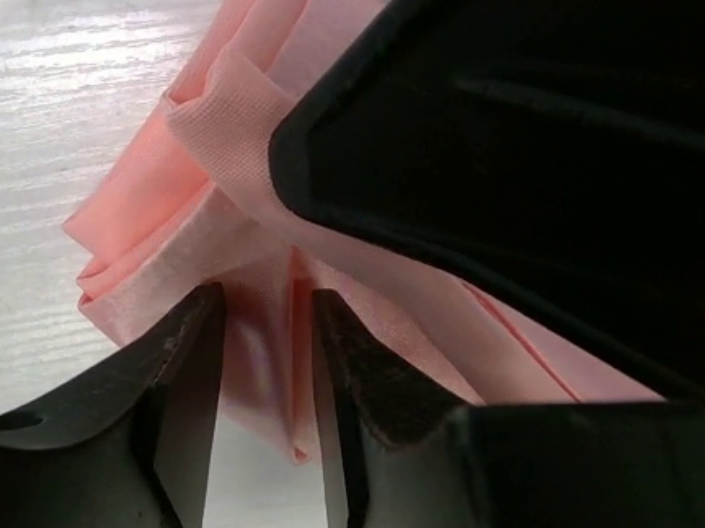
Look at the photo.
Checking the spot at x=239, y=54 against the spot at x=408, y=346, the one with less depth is the spot at x=239, y=54.
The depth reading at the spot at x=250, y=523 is 7 inches.
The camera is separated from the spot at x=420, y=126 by 3 inches.
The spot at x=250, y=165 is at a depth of 4 inches.
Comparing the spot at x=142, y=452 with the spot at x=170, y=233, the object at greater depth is the spot at x=170, y=233.
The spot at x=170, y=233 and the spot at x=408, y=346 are 2 inches apart.
